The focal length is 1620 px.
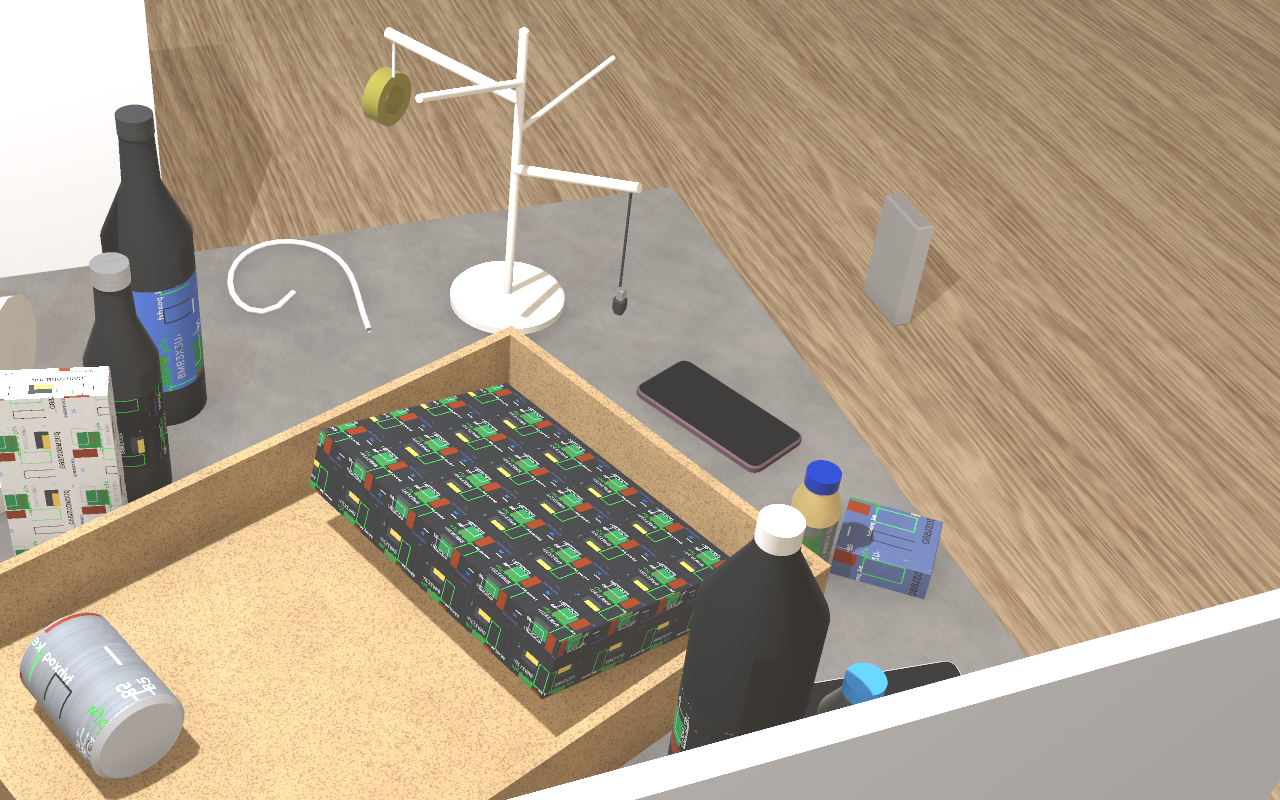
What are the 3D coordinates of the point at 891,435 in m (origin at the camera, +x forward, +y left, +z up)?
(2.883, -0.449, -0.063)

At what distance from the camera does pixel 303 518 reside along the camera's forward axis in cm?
139.3

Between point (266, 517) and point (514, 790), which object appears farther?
point (266, 517)

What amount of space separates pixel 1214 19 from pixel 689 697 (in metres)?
3.874

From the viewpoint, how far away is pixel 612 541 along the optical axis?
130.6cm

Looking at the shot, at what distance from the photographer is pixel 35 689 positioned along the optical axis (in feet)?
3.832

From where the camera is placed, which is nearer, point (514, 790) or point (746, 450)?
point (514, 790)

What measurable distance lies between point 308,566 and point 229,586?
0.066 meters

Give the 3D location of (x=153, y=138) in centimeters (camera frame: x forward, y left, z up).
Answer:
(132.2, 39.8, 21.4)

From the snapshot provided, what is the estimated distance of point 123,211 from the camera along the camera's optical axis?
52.89 inches

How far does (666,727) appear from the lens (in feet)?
4.098

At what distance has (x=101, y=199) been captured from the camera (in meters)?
2.410

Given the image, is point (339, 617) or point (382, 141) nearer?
point (339, 617)

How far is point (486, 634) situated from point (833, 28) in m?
3.165

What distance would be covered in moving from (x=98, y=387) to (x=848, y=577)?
2.106 ft

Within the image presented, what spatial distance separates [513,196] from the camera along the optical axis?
1.583 m

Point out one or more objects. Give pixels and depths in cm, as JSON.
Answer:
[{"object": "phone", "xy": [719, 416], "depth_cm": 155.0}, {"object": "bottle", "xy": [752, 638], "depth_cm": 101.3}]

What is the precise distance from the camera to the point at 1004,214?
350.8cm
